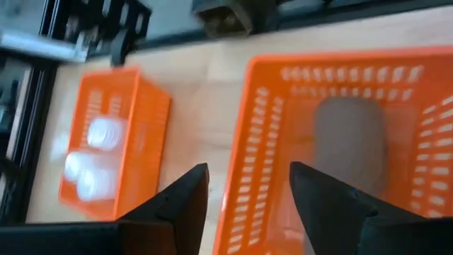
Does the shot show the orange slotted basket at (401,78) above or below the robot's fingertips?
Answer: In the shot, the orange slotted basket at (401,78) is above the robot's fingertips.
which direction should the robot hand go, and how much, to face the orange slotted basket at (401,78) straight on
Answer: Move the gripper 8.9 cm to the right and 3.9 cm up.
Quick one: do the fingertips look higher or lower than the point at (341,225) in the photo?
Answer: In the photo, the fingertips appear higher than the point at (341,225).
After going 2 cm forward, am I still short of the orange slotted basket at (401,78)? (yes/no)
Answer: Yes
